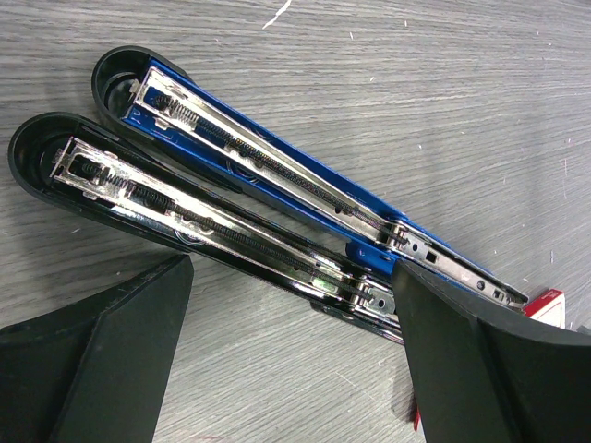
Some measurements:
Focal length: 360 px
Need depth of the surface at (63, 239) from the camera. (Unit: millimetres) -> 127 mm.
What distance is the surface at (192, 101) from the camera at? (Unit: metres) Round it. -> Roughly 0.12 m from the viewpoint.
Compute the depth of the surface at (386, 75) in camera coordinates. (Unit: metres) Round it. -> Estimated at 0.20 m.
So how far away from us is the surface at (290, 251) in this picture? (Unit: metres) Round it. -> About 0.15 m from the camera.
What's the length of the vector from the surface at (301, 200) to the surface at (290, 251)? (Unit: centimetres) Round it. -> 2 cm or so.
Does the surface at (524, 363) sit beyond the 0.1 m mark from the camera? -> no
